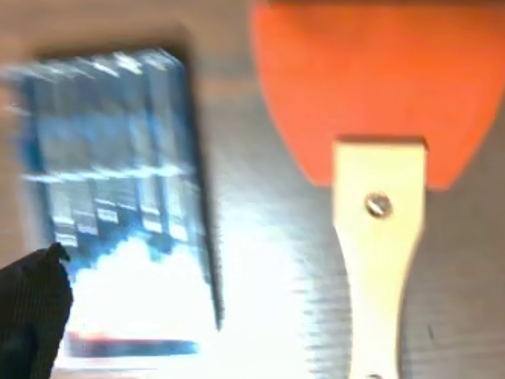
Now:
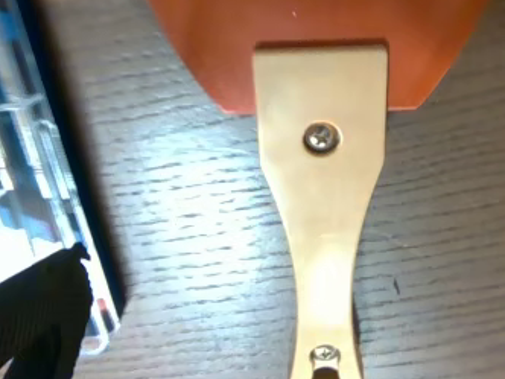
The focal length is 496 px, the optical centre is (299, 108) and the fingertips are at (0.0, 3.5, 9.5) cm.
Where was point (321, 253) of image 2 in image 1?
[374, 297]
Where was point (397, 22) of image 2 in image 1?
[432, 125]
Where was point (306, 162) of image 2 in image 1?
[367, 222]
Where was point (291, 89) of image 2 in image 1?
[358, 167]
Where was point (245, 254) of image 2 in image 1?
[314, 298]
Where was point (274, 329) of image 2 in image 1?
[332, 366]
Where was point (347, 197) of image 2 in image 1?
[395, 252]
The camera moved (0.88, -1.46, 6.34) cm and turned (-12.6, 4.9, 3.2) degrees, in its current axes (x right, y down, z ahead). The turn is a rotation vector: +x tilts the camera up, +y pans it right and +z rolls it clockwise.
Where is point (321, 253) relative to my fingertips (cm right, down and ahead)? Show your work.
Match in image 1: (374, 297)
Lens distortion: small
With the camera's turn undone = (374, 297) rotated by (12.6, -4.9, -3.2) degrees = (335, 176)
Shift in y = 176 - 253 = -77 px
Pixels from centre = 176 - 108 = 68 px
Depth = (focal length * move down - pixels from centre * move ahead) / shift = (496 * (-1.46) - 68 * 6.34) / (-77) = (-724.16 - 431.12) / (-77) = -1155.28 / (-77) = 15.0 cm
Right of the camera = (x - centre x) * depth / focal length = (321 - 299) * 15.0 / 496 = 0.7 cm
Down from the camera = (y - centre y) * depth / focal length = (253 - 108) * 15.0 / 496 = 4.4 cm
From the fingertips = (right, down, depth) - fingertips = (0.7, 4.4, 15.0) - (0.0, 3.5, 9.5) = (0.7, 0.9, 5.5) cm
Is that point where the fingertips would close? no
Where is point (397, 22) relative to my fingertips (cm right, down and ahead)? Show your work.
Match in image 1: (432, 125)
Lens distortion: small, but the point shifts too little to triangulate reliably
Estimated depth: about 12.1 cm
Right of the camera = (x - centre x) * depth / focal length = (397 - 299) * 12.1 / 496 = 2.4 cm
Down from the camera = (y - centre y) * depth / focal length = (22 - 108) * 12.1 / 496 = -2.1 cm
From the fingertips = (right, down, depth) - fingertips = (2.4, -2.1, 12.1) - (0.0, 3.5, 9.5) = (2.4, -5.6, 2.6) cm
Is that point where the fingertips would close? no
